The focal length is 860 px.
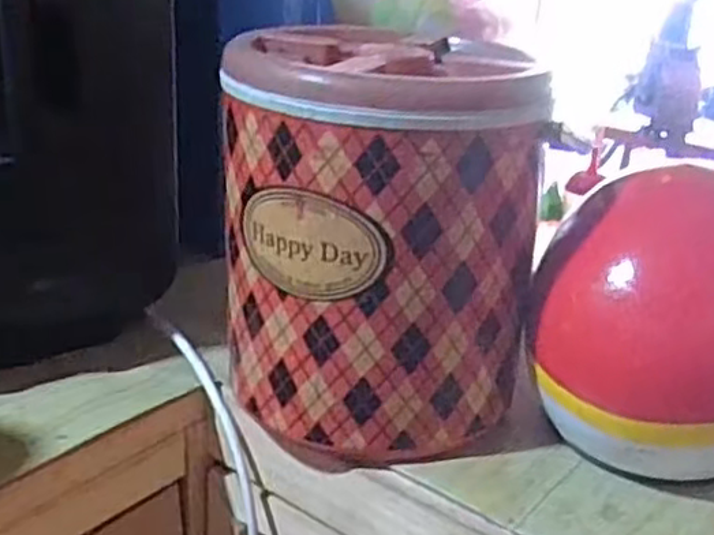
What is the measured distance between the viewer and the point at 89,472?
2.457ft

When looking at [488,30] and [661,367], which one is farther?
[488,30]

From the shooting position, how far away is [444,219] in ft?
2.100

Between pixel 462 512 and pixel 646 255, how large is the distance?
0.254 meters

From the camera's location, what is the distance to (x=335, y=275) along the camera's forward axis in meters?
0.659

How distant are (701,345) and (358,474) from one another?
0.299 meters

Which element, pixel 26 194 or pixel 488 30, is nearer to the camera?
pixel 26 194

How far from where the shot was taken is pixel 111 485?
77.2cm

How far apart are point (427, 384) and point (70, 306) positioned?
0.349 meters

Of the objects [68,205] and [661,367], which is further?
[68,205]

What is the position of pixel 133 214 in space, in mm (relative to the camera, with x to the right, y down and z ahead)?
(-215, -51, 842)

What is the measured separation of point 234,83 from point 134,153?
7.67 inches

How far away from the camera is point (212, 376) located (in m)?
0.841

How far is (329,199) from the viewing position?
63.8 cm

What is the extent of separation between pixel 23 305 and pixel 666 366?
0.557m

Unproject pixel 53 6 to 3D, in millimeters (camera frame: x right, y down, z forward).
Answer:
(-251, -217, 731)

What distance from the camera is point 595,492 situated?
2.302 ft

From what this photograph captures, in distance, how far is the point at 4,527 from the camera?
682mm

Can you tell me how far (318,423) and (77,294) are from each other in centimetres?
27.2

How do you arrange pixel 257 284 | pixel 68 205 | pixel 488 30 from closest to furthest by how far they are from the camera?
pixel 257 284, pixel 68 205, pixel 488 30

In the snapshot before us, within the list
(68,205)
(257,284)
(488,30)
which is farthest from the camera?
(488,30)

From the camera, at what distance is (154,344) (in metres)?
0.884

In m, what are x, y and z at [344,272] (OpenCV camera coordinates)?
(-0.009, 0.004, 0.655)
